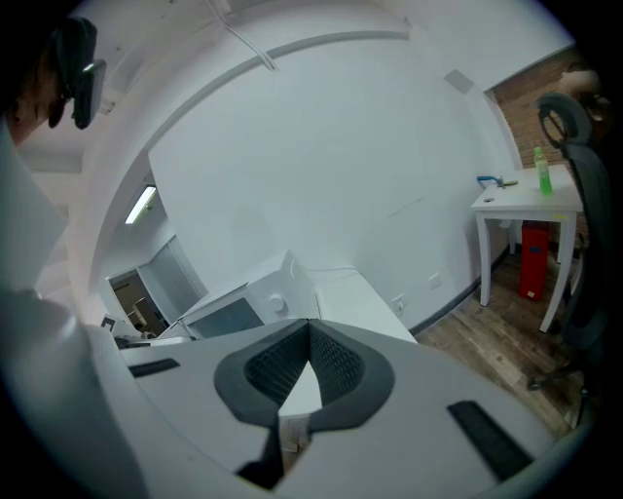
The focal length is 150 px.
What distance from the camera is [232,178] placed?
68.4cm

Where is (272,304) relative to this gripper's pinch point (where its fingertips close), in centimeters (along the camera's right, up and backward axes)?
(-8.6, -8.4, -23.6)

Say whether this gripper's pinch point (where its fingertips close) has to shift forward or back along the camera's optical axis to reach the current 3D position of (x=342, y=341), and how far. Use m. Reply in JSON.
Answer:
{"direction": "back", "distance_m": 0.031}

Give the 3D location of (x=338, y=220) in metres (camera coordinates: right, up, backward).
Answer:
(0.143, 0.141, -0.728)

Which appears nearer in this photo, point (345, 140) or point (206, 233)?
point (345, 140)

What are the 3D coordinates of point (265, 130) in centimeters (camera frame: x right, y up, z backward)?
(-23.4, 62.2, -63.2)

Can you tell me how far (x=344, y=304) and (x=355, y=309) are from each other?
0.063 m

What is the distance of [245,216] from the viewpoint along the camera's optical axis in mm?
725

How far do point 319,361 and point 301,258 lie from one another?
67.8cm

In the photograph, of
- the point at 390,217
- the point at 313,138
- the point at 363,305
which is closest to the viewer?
the point at 363,305

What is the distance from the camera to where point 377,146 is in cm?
64.8

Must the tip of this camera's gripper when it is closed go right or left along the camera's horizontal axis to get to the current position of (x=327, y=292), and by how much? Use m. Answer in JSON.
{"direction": "right", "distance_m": 0.087}

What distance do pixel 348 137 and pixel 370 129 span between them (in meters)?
0.141

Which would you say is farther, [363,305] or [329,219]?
[329,219]

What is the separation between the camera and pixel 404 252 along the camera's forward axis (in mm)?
758

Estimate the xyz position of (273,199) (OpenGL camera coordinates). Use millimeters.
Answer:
(-186, 248, -708)

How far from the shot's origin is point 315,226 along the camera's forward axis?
734 mm

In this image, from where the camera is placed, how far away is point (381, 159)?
662 mm

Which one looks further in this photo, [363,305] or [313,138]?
[313,138]

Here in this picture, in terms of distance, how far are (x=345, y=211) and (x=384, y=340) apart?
0.704 metres

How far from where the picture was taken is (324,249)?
755 millimetres

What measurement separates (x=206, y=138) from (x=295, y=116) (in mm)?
525

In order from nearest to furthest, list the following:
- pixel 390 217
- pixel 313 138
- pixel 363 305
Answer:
pixel 363 305, pixel 313 138, pixel 390 217

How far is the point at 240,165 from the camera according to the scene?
0.670m

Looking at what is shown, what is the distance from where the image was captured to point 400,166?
66.6 centimetres

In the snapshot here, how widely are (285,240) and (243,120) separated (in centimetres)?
71.6

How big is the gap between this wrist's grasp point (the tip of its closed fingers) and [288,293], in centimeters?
25.8
